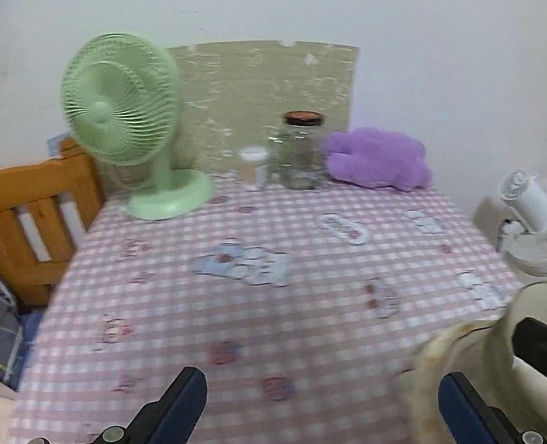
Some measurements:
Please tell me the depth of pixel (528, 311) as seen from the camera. 16.2 cm.
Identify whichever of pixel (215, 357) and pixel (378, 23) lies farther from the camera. Pixel (378, 23).
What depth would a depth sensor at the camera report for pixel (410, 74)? 56.6 cm.
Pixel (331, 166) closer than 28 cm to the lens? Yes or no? No.
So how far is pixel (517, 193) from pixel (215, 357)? 69.3 cm.
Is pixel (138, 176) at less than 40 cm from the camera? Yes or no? No.
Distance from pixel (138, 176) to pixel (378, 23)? 59.2 cm.
